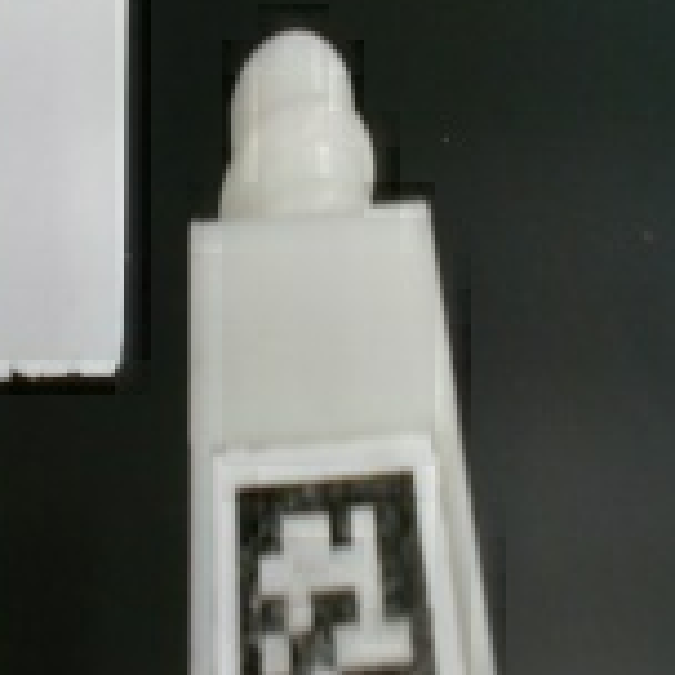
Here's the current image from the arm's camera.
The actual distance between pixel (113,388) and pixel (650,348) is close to 16 centimetres.
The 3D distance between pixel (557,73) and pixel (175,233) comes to 14 centimetres.
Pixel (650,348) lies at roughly 23 centimetres from the camera.
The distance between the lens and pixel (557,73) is 26 centimetres.
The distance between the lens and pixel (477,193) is 24 centimetres.
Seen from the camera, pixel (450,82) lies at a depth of 25 centimetres.
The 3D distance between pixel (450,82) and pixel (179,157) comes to 10 centimetres.
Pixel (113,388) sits 19 centimetres from the camera.
